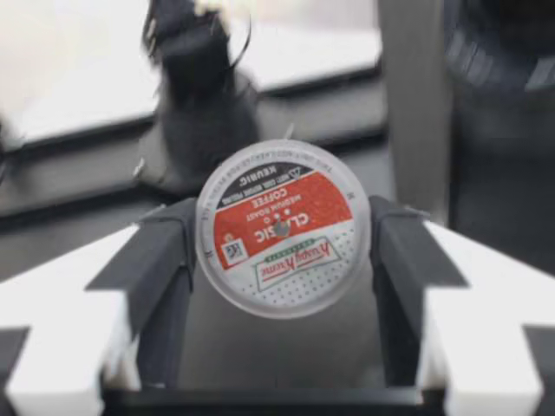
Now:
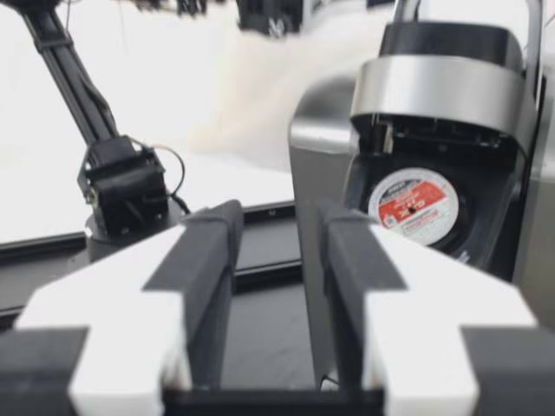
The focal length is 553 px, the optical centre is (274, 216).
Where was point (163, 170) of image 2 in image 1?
[226, 38]
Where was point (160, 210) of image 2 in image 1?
[225, 82]
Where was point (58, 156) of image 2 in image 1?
[116, 44]
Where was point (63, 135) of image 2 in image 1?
[119, 20]
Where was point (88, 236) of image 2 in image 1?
[157, 110]
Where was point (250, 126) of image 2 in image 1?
out of view
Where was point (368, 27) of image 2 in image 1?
out of view
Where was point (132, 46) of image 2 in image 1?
out of view
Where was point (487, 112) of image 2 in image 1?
out of view
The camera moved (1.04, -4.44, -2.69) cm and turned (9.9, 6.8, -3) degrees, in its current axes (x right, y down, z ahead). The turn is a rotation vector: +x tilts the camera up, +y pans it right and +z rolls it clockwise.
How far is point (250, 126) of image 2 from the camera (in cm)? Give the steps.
Same point in image 1: out of view, so can't triangulate
Depth by eye ~ 104.1 cm
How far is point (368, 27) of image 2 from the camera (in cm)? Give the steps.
Same point in image 1: out of view, so can't triangulate
Depth by eye ~ 97.9 cm
